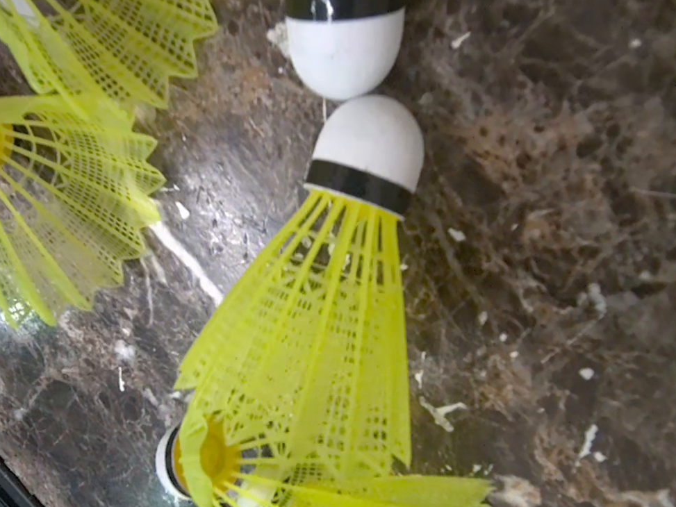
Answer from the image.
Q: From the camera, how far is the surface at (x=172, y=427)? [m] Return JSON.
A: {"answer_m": 0.173}
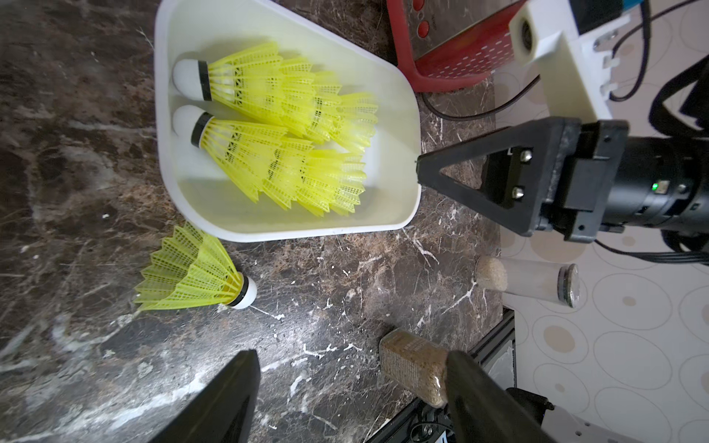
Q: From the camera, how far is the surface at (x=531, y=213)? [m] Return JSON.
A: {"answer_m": 0.152}
